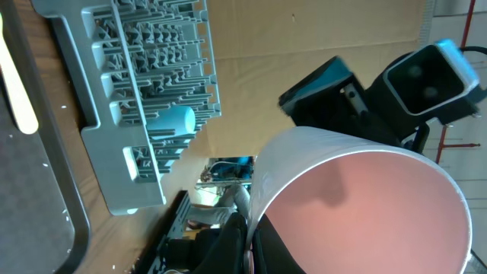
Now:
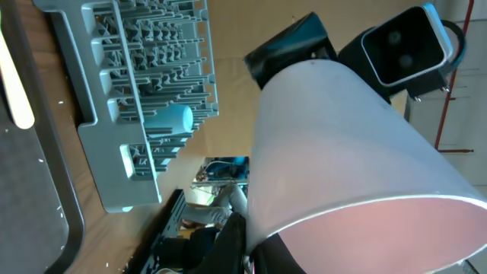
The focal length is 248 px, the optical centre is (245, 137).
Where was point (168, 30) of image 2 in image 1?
[168, 31]
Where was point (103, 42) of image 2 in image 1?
[104, 45]
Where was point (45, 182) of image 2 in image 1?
[50, 186]
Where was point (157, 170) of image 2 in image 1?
[160, 171]
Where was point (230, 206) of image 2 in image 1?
[235, 206]
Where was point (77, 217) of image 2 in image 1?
[83, 220]
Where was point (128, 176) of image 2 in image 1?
[132, 178]
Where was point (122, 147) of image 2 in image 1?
[125, 149]
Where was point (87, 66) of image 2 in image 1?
[88, 70]
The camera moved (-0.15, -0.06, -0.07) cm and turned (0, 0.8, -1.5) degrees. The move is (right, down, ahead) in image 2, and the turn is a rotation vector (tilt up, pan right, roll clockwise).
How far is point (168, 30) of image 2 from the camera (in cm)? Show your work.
Same point in image 1: (168, 31)
Lens distortion: small
With the camera's turn undone = (168, 31) rotated by (0, -0.8, 1.5) degrees = (167, 29)
Disparity in x = 167 - 168 = -1 px, too small to triangulate
Depth by eye ≈ 63.0 cm
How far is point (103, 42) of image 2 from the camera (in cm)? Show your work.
Same point in image 1: (104, 45)
Lens distortion: small
With the camera's turn undone = (104, 45) rotated by (0, -0.8, 1.5) degrees = (102, 41)
Disparity in x = 102 - 103 = -1 px, too small to triangulate
Depth by eye ≈ 32.4 cm
